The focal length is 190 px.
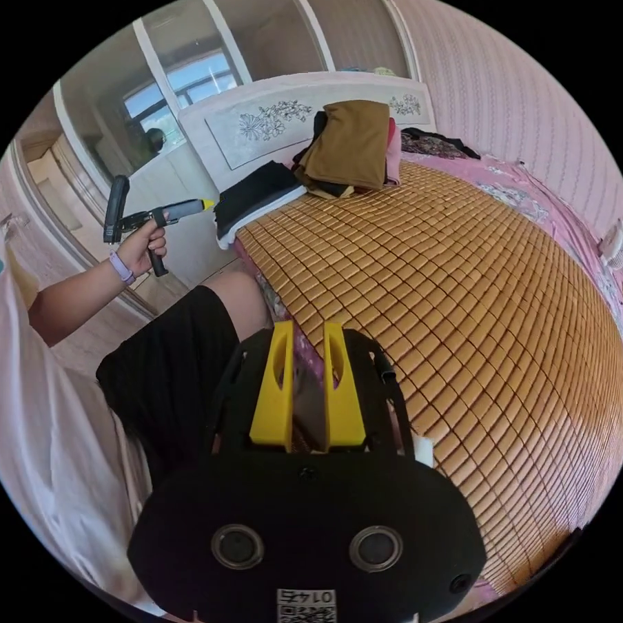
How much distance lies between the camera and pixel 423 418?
20.6 centimetres

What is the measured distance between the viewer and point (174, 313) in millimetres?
306

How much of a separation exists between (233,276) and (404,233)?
40.3 cm

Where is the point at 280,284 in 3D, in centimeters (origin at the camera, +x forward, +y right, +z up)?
(40.3, -6.4, 5.6)

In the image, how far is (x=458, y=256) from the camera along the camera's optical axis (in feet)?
1.097

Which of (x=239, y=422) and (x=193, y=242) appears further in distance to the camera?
(x=193, y=242)

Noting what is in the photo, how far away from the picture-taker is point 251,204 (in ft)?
1.923

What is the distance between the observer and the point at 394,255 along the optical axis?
0.368m

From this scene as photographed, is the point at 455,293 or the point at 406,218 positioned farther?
the point at 406,218

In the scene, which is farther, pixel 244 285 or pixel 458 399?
pixel 244 285

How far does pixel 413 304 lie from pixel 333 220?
0.309 meters

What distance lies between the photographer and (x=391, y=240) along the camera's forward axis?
39.3 centimetres

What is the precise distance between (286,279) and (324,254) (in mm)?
99

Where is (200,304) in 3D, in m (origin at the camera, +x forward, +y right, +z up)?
(0.328, -0.208, 0.014)

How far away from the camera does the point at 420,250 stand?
1.186 ft

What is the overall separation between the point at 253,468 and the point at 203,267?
1.480 metres

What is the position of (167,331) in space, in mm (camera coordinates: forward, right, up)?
(272, -241, -30)

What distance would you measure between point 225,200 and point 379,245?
0.630 m

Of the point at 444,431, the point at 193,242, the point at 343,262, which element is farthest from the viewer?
the point at 193,242

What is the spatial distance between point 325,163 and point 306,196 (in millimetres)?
143

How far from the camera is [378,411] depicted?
64 mm

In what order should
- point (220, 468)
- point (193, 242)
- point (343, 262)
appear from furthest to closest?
point (193, 242), point (343, 262), point (220, 468)

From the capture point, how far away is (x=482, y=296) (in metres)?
0.276
